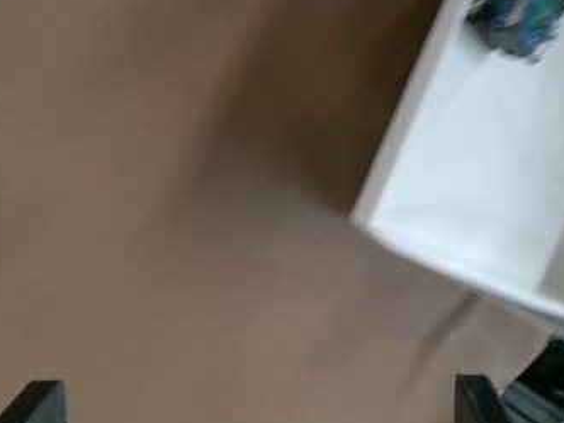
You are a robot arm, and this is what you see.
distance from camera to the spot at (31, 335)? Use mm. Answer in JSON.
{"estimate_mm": 382}
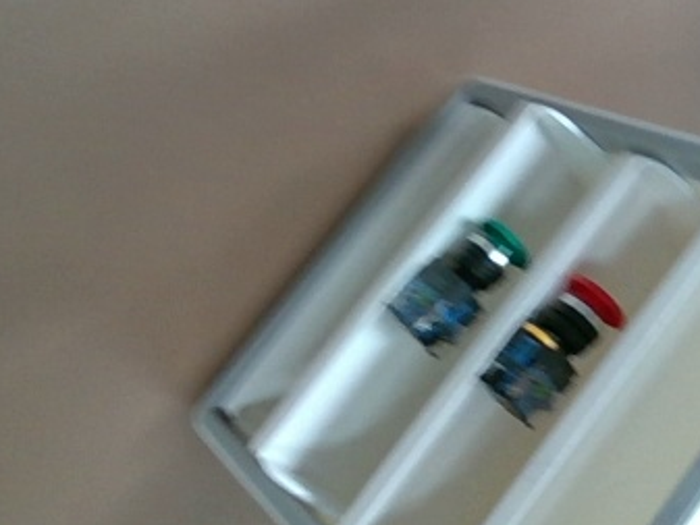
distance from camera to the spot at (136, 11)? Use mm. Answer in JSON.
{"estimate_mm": 402}
